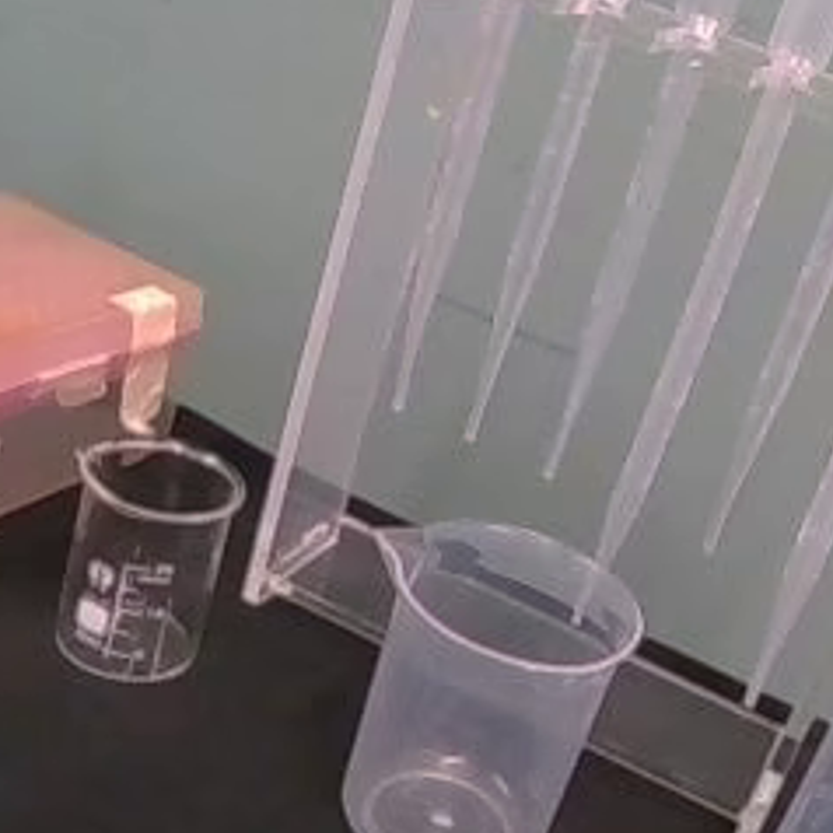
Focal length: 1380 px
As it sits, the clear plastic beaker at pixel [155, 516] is 50 mm tall.
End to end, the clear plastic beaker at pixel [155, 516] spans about 59 mm.
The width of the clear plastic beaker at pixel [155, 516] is 33 mm.
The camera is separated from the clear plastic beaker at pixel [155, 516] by 316 mm.
